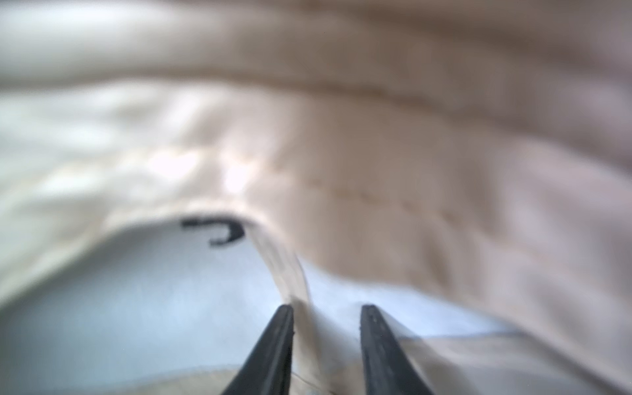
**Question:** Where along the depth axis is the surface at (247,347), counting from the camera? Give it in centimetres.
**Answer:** 10.0 cm

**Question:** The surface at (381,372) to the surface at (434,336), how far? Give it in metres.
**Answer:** 0.040 m

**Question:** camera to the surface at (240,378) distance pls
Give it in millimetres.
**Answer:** 60 mm

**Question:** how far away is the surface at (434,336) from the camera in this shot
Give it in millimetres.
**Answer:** 95 mm

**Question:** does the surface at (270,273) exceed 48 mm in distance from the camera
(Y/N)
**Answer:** Y

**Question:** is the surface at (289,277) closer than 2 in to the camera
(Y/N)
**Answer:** N

